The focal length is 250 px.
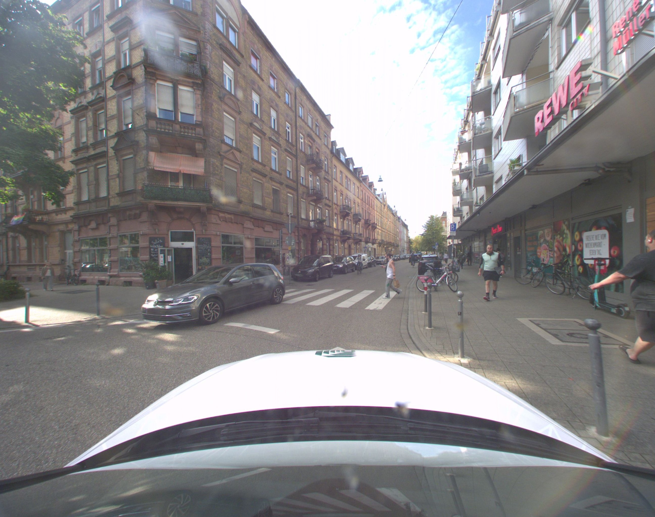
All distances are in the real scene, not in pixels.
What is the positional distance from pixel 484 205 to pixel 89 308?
16.0 metres

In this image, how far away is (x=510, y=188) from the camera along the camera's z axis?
808 centimetres

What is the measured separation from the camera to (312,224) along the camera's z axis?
90.0 feet

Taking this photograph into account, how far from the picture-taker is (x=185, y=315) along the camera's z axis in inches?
220

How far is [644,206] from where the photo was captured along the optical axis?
528cm

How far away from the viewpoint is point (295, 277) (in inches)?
648

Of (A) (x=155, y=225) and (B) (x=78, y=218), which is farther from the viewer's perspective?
(B) (x=78, y=218)

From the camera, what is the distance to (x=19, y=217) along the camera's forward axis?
17.4 meters

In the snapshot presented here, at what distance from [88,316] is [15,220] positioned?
1899cm

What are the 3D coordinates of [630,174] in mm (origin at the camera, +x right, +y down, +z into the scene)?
(6733, -1850, 5531)

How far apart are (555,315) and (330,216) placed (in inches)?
1099

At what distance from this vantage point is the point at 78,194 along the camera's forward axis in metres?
16.1

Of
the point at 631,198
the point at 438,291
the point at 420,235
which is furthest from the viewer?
the point at 420,235

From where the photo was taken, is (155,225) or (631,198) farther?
(155,225)

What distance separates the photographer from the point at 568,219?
815 cm

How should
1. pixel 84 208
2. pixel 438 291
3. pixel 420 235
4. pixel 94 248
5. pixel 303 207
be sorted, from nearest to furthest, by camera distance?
pixel 438 291, pixel 84 208, pixel 94 248, pixel 303 207, pixel 420 235

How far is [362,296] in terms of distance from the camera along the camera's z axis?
9.52 m

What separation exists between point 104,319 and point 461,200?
2620 centimetres

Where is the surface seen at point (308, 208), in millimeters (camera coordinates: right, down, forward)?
(-2531, -5045, 26000)

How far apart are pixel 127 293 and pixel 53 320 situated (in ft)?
15.2

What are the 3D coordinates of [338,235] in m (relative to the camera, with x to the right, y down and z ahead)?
(0.88, -2.97, 34.42)

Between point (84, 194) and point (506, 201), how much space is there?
2414cm

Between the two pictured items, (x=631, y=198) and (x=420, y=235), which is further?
(x=420, y=235)
